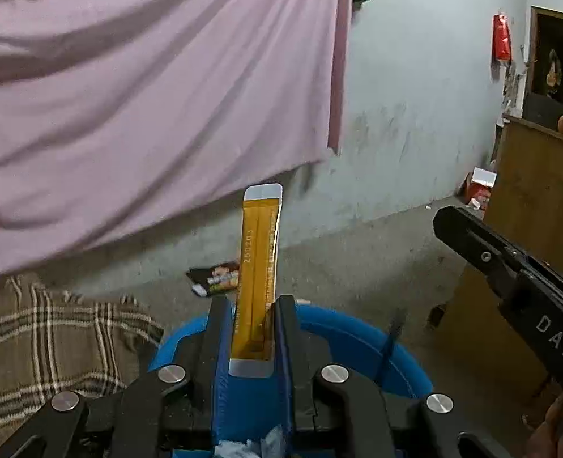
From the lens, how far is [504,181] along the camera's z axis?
2.372 feet

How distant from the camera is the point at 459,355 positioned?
85.0 centimetres

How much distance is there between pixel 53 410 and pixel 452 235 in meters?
0.176

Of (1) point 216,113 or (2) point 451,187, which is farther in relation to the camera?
(2) point 451,187

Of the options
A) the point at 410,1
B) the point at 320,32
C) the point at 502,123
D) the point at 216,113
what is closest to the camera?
the point at 216,113

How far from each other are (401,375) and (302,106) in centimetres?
93.8

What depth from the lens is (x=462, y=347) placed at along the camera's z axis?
84.3 cm

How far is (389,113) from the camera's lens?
5.013 feet

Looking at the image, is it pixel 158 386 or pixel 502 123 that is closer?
pixel 158 386

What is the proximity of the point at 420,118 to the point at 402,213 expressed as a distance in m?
0.552

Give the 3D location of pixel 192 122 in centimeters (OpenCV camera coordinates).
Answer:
(-23.5, -28.5, 88.3)

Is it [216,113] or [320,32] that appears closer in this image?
[216,113]

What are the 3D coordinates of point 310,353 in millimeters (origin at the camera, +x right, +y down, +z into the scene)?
(8, 34, 90)

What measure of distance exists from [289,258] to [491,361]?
33.33 inches

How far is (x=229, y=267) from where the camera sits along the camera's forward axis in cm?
124.2

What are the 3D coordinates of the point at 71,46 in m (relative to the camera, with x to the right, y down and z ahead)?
(-0.477, -0.422, 0.615)

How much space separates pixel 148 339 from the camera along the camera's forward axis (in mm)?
257

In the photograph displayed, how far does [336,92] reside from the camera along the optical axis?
3.688ft

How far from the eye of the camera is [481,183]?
7.534 ft

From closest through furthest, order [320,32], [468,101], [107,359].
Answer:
1. [107,359]
2. [320,32]
3. [468,101]

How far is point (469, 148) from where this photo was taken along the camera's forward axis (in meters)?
2.344

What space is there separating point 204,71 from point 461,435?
960 millimetres

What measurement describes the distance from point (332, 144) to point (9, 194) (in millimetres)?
1019
